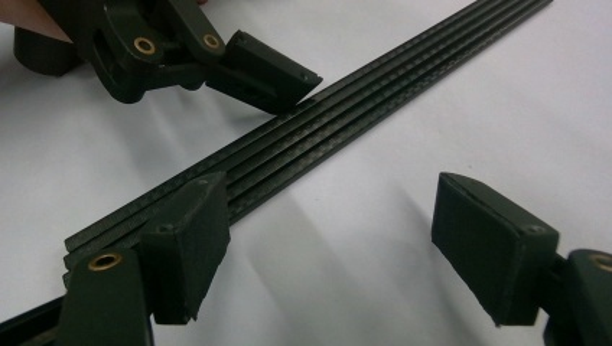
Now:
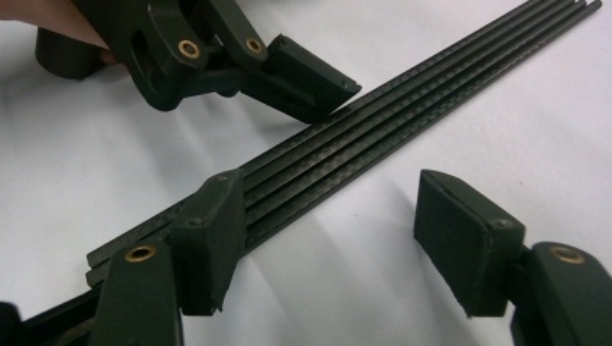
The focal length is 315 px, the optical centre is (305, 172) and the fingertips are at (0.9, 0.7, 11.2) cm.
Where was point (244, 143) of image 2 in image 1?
[215, 134]
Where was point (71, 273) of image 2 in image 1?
[50, 257]
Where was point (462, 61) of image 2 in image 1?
[422, 53]
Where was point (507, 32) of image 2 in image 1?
[466, 24]
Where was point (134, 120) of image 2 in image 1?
[112, 114]
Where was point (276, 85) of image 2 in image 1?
[236, 78]
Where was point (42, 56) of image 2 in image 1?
[21, 54]
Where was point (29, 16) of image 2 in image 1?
[4, 15]
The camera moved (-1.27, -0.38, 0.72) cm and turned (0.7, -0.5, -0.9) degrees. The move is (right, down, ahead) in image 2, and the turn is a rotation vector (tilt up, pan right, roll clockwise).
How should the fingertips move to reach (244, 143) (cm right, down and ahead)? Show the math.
In image 1: (215, 134)
Lens distortion: small
With the camera's turn undone = (215, 134) rotated by (-0.7, 0.5, 0.9) degrees = (219, 137)
Shift in x = 219 - 244 = -25 px
Pixels from centre = 219 - 305 = -86 px
Depth = (focal length * move right - pixels from centre * move ahead) / shift = (315 * (-1.27) - (-86) * 0.72) / (-25) = (-400.05 - (-61.92)) / (-25) = -338.13 / (-25) = 13.5 cm
Right of the camera = (x - centre x) * depth / focal length = (244 - 305) * 13.5 / 315 = -2.6 cm
Down from the camera = (y - centre y) * depth / focal length = (143 - 172) * 13.5 / 315 = -1.2 cm
Offset = (right, down, depth) - fingertips = (-2.6, -1.2, 13.5) - (0.9, 0.7, 11.2) = (-3.5, -1.9, 2.3) cm
Between the fingers? no
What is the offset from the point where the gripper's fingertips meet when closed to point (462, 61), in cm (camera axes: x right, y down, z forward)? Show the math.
In image 1: (422, 53)
Lens distortion: small
With the camera's turn undone = (422, 53) rotated by (-0.7, 0.5, 0.9) degrees = (426, 59)
Shift in x = 426 - 462 = -36 px
Pixels from centre = 426 - 305 = 121 px
Depth = (focal length * move right - pixels from centre * move ahead) / shift = (315 * (-1.27) - 121 * 0.72) / (-36) = (-400.05 - 87.12) / (-36) = -487.17 / (-36) = 13.5 cm
Right of the camera = (x - centre x) * depth / focal length = (462 - 305) * 13.5 / 315 = 6.7 cm
Down from the camera = (y - centre y) * depth / focal length = (61 - 172) * 13.5 / 315 = -4.8 cm
Offset = (right, down, depth) - fingertips = (6.7, -4.8, 13.5) - (0.9, 0.7, 11.2) = (5.8, -5.5, 2.3) cm
Between the fingers? no
